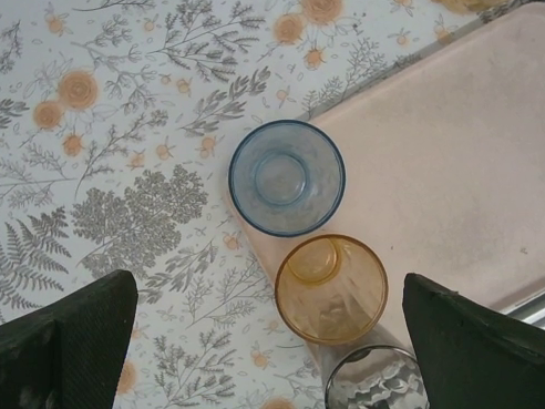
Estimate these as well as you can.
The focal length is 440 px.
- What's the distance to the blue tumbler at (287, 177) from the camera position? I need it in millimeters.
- 413 mm
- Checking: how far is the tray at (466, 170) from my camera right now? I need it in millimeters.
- 453 mm
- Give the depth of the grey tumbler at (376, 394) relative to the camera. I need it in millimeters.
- 331 mm
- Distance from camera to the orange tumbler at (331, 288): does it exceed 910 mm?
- No
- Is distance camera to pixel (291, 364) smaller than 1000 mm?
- Yes
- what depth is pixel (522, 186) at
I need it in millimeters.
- 456 mm
